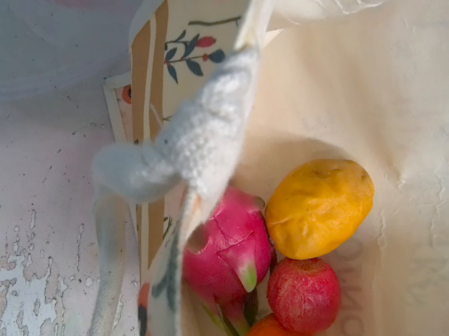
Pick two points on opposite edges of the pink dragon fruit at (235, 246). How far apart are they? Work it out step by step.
Actual size ≈ 7.8 cm
Endpoints: (200, 296), (261, 210)
Size in the image = √((261 − 200)² + (296 − 210)²) = 105 px
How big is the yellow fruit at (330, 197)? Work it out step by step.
Actual size ≈ 8.6 cm
Endpoints: (273, 240), (365, 171)
Size in the image = √((365 − 273)² + (240 − 171)²) = 115 px
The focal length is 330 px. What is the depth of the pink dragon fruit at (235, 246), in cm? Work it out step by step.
Depth = focal length × actual size ÷ size in the image = 330 × 7.8 ÷ 105 = 24.5 cm
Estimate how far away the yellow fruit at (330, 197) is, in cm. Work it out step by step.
Depth = focal length × actual size ÷ size in the image = 330 × 8.6 ÷ 115 = 24.7 cm
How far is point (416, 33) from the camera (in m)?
0.199
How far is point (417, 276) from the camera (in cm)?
25.9
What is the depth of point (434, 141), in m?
0.234
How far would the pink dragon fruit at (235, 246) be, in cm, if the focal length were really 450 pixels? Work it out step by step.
Depth = focal length × actual size ÷ size in the image = 450 × 7.8 ÷ 105 = 33.4 cm
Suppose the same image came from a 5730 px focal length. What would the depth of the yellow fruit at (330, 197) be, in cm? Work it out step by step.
Depth = focal length × actual size ÷ size in the image = 5730 × 8.6 ÷ 115 = 428.5 cm
